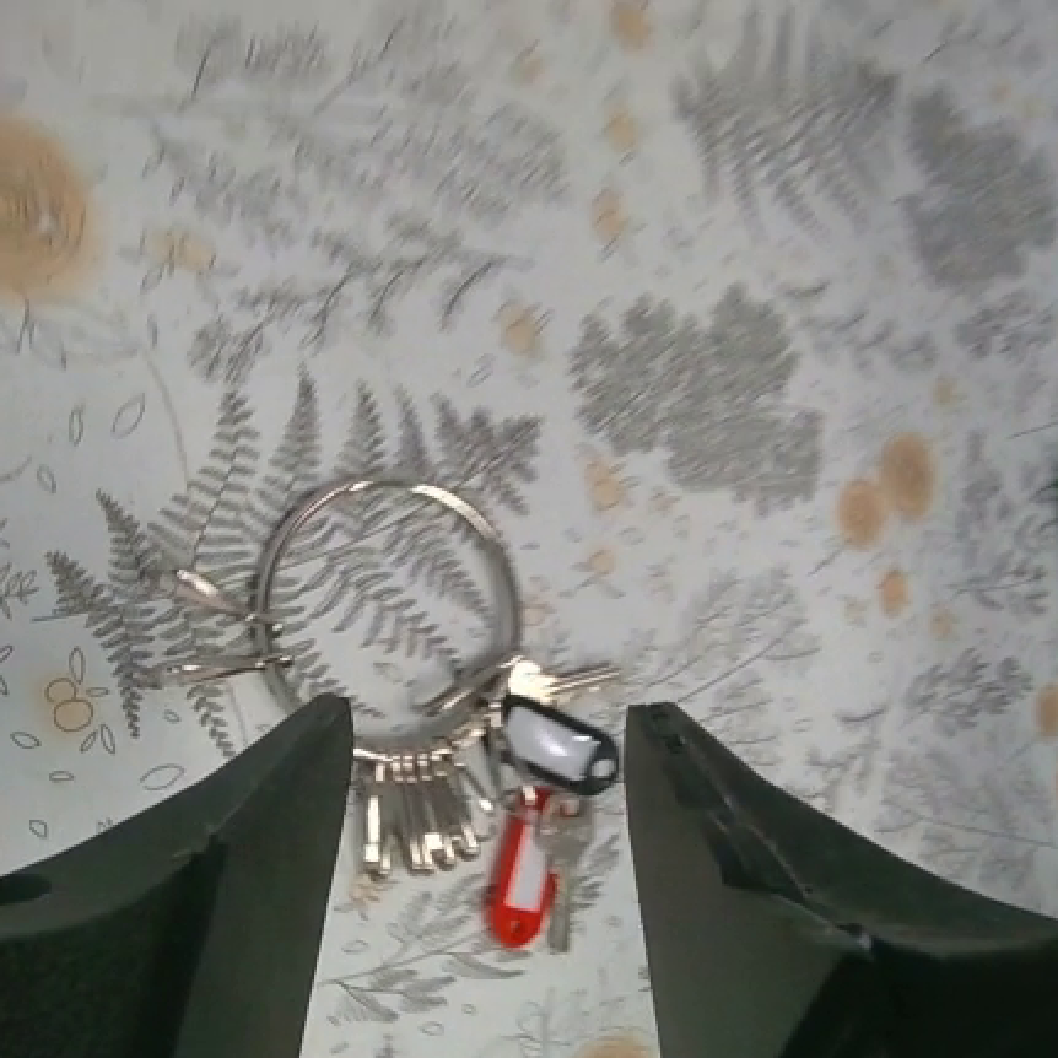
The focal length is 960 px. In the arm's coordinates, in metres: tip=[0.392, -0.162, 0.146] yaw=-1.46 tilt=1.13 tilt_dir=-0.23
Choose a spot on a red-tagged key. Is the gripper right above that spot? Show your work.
Red-tagged key: at (516, 884)
Where the gripper would land: (220, 728)
Error right in the image: about 0.093 m
Error up in the image: about -0.048 m
Image right, in the arm's axes = (cos(yaw), sin(yaw)) = (cos(-1.46), sin(-1.46)) = (0.111, -0.994)
Image up, in the arm's axes = (-sin(yaw), cos(yaw)) = (0.994, 0.111)
Move = error right * image right + error up * image up = 0.093 * (0.111, -0.994) + (-0.048) * (0.994, 0.111) = (-0.037, -0.098) m
Target = tip + move = (0.392, -0.162) + (-0.037, -0.098) = (0.355, -0.260) m
Length of the move = sqrt((-0.037)^2 + (-0.098)^2) = 0.105 m
Lined up (within 0.02 m)? 0.105 >= 0.02, so no
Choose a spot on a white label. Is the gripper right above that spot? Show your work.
White label: at (558, 745)
Where the gripper would land: (220, 728)
Error right in the image: about 0.105 m
Error up in the image: about -0.005 m
Image right, in the arm's axes = (cos(yaw), sin(yaw)) = (cos(-1.46), sin(-1.46)) = (0.111, -0.994)
Image up, in the arm's axes = (-sin(yaw), cos(yaw)) = (0.994, 0.111)
Move = error right * image right + error up * image up = 0.105 * (0.111, -0.994) + (-0.005) * (0.994, 0.111) = (0.007, -0.105) m
Target = tip + move = (0.392, -0.162) + (0.007, -0.105) = (0.399, -0.267) m
Length of the move = sqrt(0.007^2 + (-0.105)^2) = 0.105 m
Lined up (within 0.02 m)? 0.105 >= 0.02, so no
